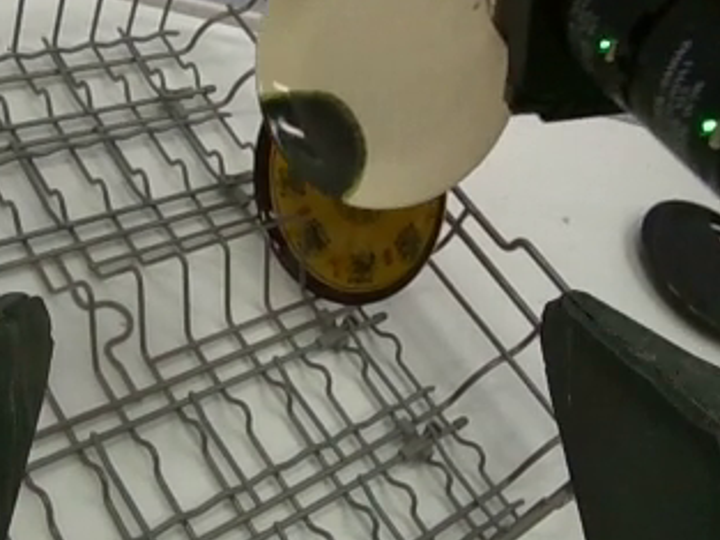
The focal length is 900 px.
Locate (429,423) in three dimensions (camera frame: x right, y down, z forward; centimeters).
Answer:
(4.0, 8.9, 53.0)

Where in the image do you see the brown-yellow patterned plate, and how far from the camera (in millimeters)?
(353, 247), 548 millimeters

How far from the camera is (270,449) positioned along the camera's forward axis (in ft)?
1.606

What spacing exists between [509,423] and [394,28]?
25.9 centimetres

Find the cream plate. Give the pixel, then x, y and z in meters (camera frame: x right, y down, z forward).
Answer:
(394,40), at (0.017, -0.116, 0.446)

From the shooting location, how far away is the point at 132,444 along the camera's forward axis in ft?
1.503

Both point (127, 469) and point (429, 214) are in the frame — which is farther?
point (429, 214)

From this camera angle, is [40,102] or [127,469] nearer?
[127,469]

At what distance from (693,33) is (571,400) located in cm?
13.6

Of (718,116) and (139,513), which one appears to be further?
(139,513)

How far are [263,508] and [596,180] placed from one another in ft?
1.481

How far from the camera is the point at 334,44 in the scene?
0.460m

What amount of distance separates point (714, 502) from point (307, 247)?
0.483 metres

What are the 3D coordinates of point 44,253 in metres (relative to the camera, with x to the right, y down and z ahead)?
(-0.180, -0.009, 0.507)

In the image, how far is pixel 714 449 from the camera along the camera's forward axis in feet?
0.294

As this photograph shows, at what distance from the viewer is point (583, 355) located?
0.134m

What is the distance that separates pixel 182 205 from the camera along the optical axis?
574 millimetres

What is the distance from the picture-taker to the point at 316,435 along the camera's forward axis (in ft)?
1.662

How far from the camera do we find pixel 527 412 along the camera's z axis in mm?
579
